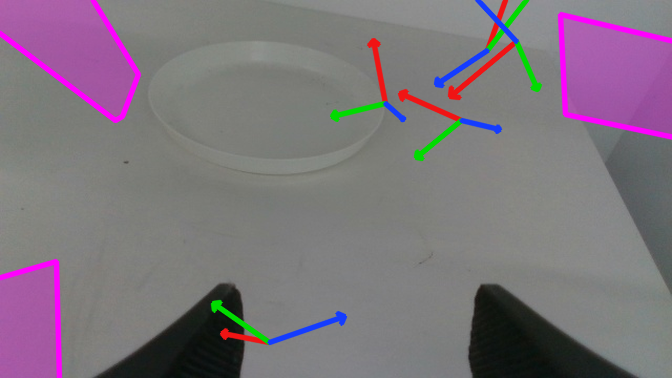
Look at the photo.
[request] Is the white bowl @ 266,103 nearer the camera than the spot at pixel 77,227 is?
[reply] no
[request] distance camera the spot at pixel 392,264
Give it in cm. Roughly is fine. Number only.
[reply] 30
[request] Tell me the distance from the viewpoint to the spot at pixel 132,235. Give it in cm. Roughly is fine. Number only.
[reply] 29
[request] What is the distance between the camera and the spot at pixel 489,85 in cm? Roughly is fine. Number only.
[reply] 50
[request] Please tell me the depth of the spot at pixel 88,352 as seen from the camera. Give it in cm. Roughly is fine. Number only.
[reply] 23
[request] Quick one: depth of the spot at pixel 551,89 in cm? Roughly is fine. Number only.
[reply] 51
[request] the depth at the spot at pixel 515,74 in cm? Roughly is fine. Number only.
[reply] 52
